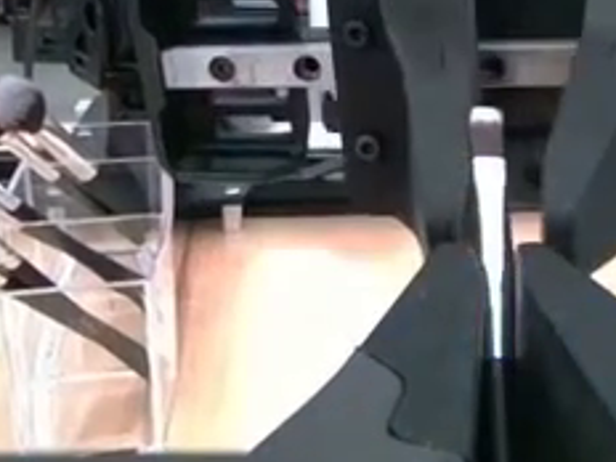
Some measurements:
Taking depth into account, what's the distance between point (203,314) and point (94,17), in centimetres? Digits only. 18.4
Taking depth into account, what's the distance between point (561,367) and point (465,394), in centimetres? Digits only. 1.3
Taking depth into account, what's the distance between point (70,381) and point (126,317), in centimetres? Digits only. 3.6
